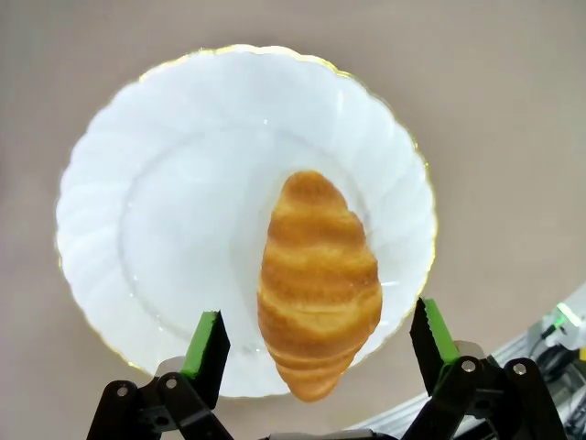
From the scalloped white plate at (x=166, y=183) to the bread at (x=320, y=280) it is 9 cm.
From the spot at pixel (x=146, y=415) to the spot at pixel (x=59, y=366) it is 21 cm.
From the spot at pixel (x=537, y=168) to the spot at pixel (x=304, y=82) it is 18 cm.
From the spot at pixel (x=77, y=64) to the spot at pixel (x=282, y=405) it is 29 cm.
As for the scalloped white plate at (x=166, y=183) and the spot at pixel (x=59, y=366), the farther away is the spot at pixel (x=59, y=366).
